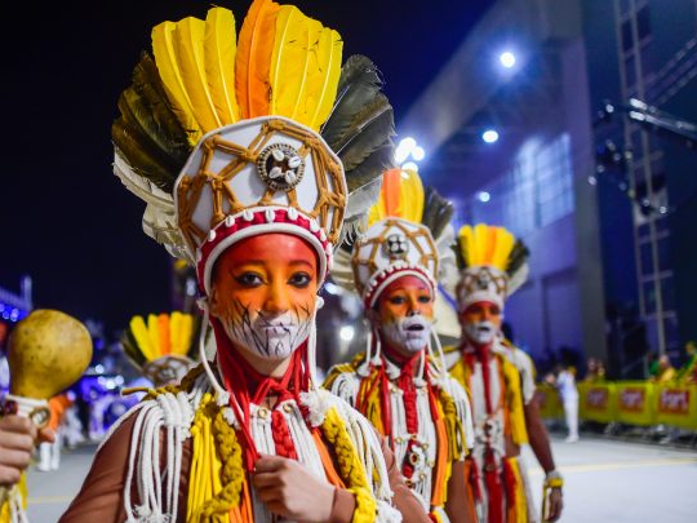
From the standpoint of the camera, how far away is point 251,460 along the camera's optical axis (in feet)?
6.93

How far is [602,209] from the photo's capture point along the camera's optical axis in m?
27.3

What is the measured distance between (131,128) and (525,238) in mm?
32090

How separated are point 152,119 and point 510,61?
2770cm

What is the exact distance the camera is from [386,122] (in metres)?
2.62

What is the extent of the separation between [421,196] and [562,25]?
82.1 feet

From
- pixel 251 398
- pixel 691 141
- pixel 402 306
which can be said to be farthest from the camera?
pixel 691 141

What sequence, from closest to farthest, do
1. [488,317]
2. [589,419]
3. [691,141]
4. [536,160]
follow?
1. [488,317]
2. [691,141]
3. [589,419]
4. [536,160]

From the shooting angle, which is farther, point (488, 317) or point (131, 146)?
point (488, 317)

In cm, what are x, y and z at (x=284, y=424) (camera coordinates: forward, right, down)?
(222, -17, 43)

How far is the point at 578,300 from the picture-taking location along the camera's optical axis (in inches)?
1145

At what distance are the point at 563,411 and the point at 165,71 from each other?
23.5 metres

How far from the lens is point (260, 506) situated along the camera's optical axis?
82.7 inches

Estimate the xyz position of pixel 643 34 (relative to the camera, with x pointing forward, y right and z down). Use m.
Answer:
(25.28, 8.60, -6.63)

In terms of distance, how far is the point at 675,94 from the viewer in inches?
879

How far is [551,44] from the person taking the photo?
28.7 m

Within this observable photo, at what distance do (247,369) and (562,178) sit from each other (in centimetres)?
2889

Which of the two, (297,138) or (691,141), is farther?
(691,141)

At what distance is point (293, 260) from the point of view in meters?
2.17

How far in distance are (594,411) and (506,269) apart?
54.1 ft

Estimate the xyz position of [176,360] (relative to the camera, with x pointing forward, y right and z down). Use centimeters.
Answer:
(651, -134, 77)

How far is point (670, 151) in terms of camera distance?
23.1 meters

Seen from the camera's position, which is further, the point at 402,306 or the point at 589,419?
the point at 589,419
